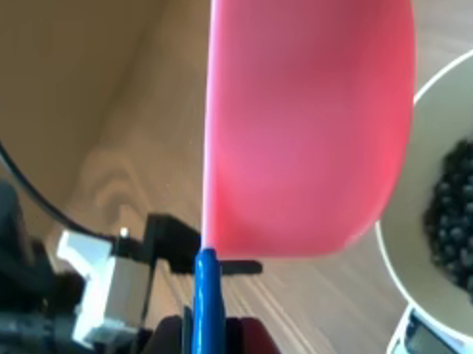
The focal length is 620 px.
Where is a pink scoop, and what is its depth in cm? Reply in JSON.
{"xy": [309, 98], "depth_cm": 10.7}
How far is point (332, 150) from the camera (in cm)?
10.8
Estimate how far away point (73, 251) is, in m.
0.365
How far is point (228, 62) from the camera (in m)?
0.105
